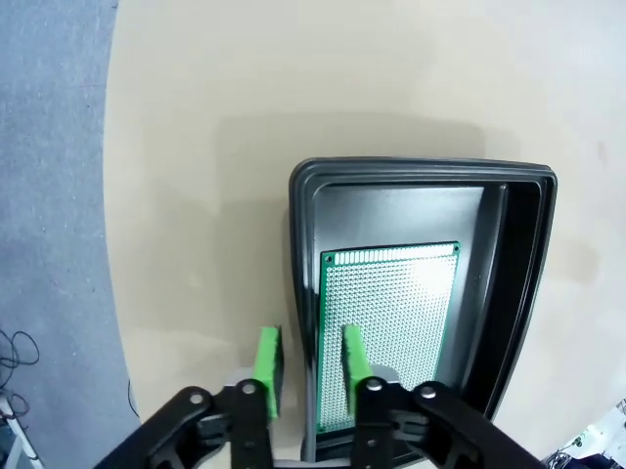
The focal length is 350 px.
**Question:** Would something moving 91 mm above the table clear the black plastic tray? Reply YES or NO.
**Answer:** YES

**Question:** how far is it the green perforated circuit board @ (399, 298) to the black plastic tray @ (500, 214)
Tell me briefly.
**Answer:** About 74 mm apart.

